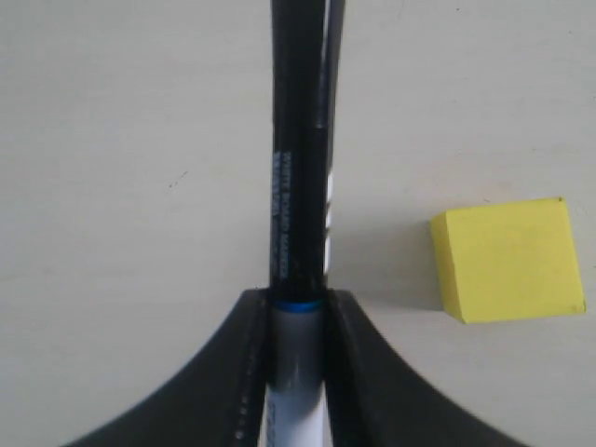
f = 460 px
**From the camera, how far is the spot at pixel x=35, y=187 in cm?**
36.0

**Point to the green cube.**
green cube not found

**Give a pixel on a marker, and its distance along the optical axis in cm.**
x=300, y=186, 10.0 cm

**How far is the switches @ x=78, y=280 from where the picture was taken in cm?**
not found

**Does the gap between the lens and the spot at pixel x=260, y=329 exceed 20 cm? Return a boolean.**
false

